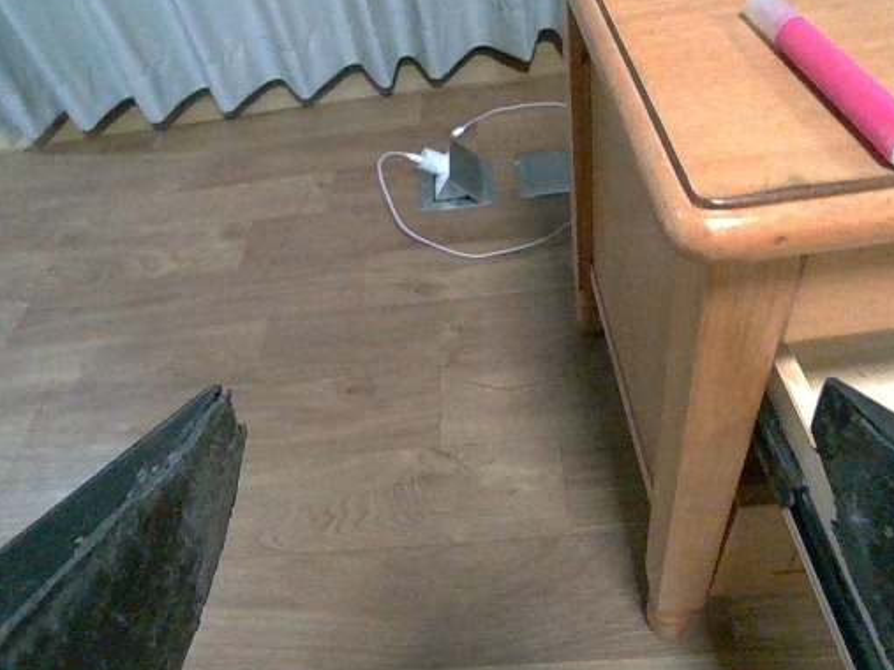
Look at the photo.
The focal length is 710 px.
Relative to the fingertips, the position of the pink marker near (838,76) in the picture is higher.
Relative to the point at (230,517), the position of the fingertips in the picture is higher.
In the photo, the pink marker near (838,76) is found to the right of the gripper.
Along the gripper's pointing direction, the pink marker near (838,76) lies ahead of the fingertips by 19.8 centimetres.
